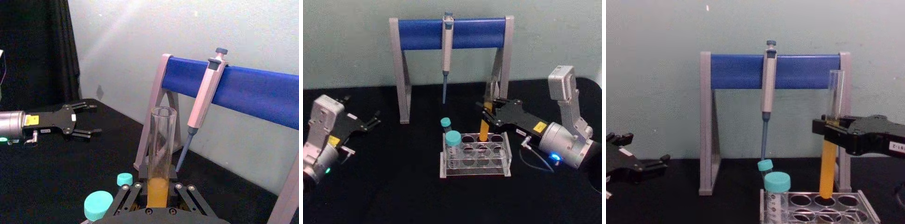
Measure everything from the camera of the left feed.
- Camera-to-tube near 161,140 range (centimeters)?
- 12 cm
- How much distance separates the camera from the spot at pixel 67,103 (centimeters)?
- 87 cm
- Of the spot at pixel 286,39 and the spot at pixel 146,102, which has the smaller depth?
- the spot at pixel 286,39
- So how much further back is the spot at pixel 38,104 than the spot at pixel 180,44, then (centimeters)?
- 44 cm
- How far into the scene is the spot at pixel 29,59, counting from the camera (centimeters)?
- 84 cm
- In this image, is the spot at pixel 214,53 over 54 cm away from the camera?
- no
